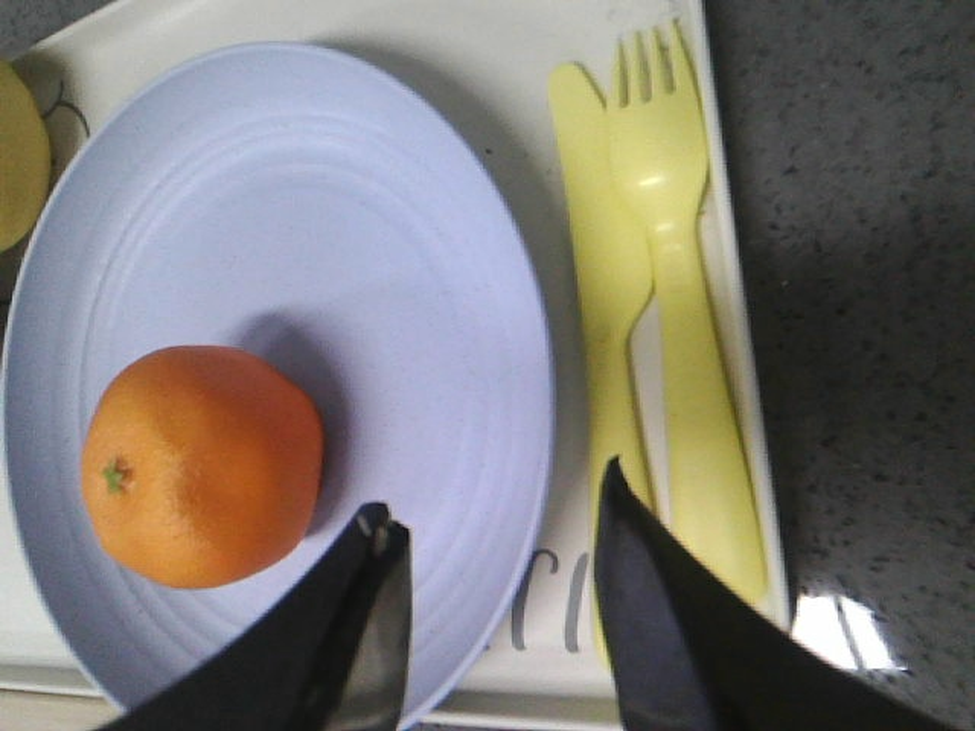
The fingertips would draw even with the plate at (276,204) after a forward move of 0.168m.
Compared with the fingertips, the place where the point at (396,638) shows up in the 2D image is lower.
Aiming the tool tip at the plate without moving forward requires 0.077m left and 0.025m up.
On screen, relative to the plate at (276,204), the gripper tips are lower.
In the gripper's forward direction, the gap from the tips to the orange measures 0.081m.
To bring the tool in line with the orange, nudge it left.
